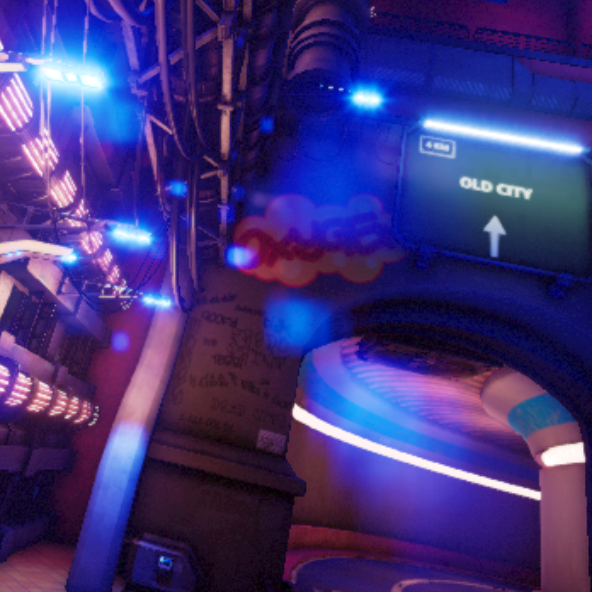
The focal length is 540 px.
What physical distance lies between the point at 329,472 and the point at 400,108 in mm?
29493

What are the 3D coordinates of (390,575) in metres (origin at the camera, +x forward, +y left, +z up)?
(38.84, -5.42, -17.22)

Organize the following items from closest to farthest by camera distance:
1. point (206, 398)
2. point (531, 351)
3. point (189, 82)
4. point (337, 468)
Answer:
point (189, 82) → point (206, 398) → point (531, 351) → point (337, 468)

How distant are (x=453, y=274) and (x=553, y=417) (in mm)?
11588

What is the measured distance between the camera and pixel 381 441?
52.4 meters

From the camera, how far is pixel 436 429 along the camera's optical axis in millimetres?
54345

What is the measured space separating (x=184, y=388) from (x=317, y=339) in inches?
252

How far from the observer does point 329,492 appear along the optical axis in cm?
4563

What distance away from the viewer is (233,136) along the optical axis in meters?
13.6

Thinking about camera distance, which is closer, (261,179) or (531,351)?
(261,179)

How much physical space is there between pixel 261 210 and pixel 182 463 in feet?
33.0

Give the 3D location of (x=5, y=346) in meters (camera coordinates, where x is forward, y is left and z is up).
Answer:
(11.90, 6.70, -1.16)

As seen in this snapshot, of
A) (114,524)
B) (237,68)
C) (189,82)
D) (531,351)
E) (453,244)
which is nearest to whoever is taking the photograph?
(189,82)

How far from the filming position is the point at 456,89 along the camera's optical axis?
1078 inches

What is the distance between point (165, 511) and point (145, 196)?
1299 cm

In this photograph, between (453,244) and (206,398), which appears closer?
(206,398)

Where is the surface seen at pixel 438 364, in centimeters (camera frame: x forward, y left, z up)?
(3174, -726, -339)

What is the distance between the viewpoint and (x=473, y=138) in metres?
23.8

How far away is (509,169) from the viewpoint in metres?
23.6

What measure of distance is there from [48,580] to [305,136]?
18.4 m

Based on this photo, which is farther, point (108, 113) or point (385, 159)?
point (385, 159)

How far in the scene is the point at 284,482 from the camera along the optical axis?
62.6 feet

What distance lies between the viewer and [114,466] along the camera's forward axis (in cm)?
1537
